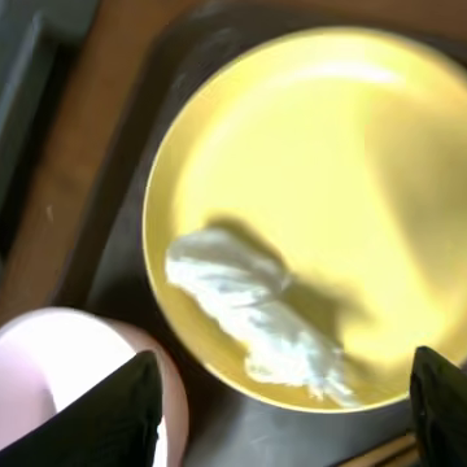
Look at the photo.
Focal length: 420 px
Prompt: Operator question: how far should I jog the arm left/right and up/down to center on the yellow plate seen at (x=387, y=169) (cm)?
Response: Translate 5.5 cm right and 1.1 cm up.

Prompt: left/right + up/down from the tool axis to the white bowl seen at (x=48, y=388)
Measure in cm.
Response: Go 13.5 cm left and 11.4 cm down.

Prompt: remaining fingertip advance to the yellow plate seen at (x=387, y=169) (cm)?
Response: About 13.7 cm along the axis.

